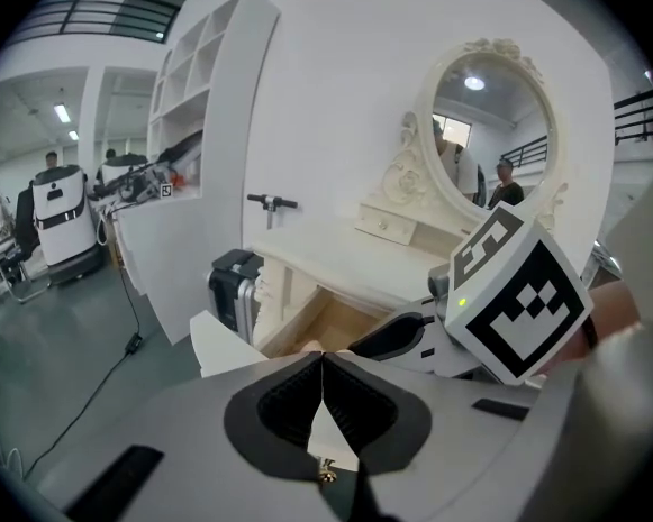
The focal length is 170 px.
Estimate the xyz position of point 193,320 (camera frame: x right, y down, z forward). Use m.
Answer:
(-0.160, 0.071, 0.166)

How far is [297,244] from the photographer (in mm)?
324

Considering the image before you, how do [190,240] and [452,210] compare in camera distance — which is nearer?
[452,210]

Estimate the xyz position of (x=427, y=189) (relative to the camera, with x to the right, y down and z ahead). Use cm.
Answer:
(32.9, -23.6, 48.9)

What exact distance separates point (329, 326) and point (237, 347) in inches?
8.20

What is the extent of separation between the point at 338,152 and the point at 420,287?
22.69 inches

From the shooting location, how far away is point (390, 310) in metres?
0.224

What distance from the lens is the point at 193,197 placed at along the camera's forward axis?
0.626 metres

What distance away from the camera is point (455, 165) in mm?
445

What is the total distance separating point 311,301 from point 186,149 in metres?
1.111

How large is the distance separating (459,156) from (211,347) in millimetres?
763

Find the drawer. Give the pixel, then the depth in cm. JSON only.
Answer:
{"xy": [334, 321], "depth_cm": 33.8}

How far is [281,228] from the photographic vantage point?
15.34 inches

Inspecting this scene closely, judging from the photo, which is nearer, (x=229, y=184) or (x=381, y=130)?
(x=381, y=130)

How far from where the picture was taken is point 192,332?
0.153m

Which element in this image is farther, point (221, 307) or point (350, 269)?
point (221, 307)

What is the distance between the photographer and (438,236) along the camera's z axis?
51.5cm

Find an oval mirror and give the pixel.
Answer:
(486, 120)

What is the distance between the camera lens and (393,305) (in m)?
0.220
